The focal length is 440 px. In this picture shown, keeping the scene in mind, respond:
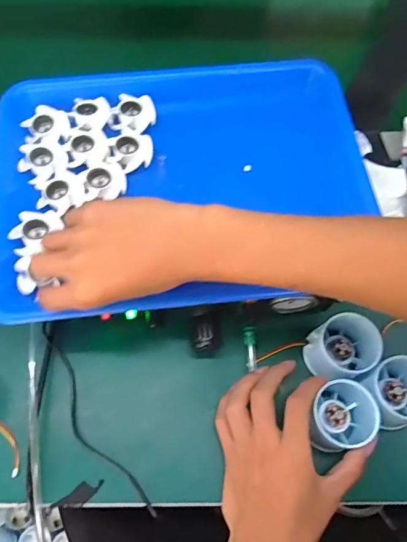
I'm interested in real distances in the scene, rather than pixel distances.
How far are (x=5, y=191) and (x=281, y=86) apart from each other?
28.7 centimetres

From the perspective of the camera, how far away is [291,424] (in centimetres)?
34.4

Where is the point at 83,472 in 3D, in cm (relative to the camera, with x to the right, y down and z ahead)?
(-10.2, 17.2, 37.4)

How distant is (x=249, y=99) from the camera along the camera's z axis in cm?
44.0

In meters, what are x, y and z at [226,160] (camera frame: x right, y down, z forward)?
(0.023, -0.108, 0.425)

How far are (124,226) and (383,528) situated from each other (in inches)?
19.01

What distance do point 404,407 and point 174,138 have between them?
0.329m

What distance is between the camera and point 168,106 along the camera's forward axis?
1.444ft

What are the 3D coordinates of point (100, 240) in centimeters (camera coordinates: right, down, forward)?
(-6.8, -2.0, 28.3)

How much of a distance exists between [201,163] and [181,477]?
0.284 meters

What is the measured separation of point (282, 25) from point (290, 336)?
0.598m

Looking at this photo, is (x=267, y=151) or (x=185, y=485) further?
(x=267, y=151)

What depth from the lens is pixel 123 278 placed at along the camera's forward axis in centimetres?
28.5

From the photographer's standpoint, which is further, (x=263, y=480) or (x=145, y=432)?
(x=145, y=432)

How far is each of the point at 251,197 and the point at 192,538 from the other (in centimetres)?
38.8

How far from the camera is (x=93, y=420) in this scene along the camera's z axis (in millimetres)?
386

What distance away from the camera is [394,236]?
0.849 ft

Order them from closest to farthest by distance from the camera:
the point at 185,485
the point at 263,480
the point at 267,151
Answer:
1. the point at 263,480
2. the point at 185,485
3. the point at 267,151

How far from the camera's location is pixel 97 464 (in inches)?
14.83

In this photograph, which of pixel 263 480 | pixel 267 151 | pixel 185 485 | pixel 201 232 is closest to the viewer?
pixel 201 232

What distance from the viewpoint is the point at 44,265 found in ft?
0.989

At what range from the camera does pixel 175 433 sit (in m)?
0.385

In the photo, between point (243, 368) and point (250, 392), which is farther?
point (243, 368)
